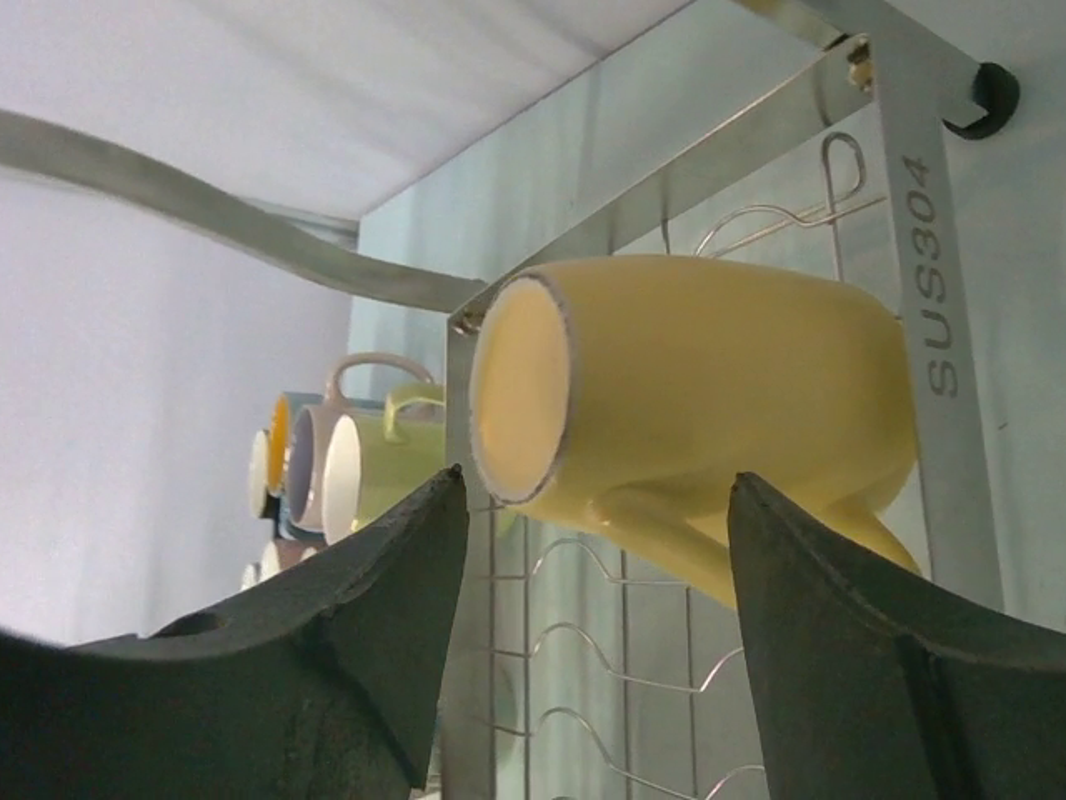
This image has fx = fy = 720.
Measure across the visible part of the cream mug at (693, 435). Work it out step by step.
Actual span ≈ 8.0 cm
Opposite edges: (691, 583), (696, 256)
Span in the image = √((696 - 691)² + (583 - 256)²) = 327 px
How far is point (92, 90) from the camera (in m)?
0.556
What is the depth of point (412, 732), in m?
0.104
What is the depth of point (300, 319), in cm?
90.6
